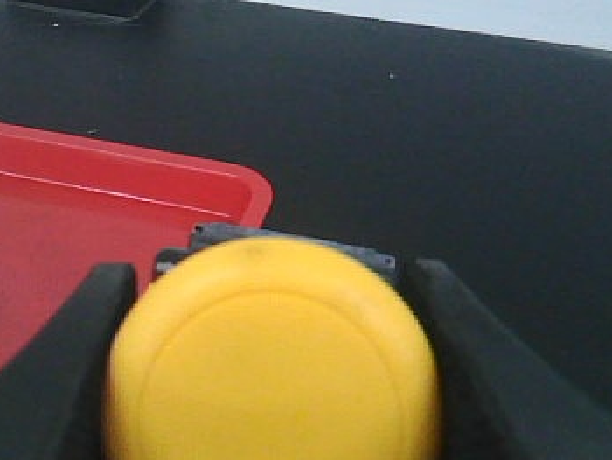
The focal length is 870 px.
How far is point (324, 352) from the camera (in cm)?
9.6
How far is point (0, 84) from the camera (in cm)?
78.0
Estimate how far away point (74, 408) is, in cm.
8.5
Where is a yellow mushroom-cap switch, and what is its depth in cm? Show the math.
Location: (273, 404)
Endpoints: (107, 397), (438, 397)
Size in the image = 438 - 107 = 331 px
Actual size ≈ 3.8 cm
Depth = focal length × actual size / size in the image = 870 × 3.8 / 331 = 10.0 cm
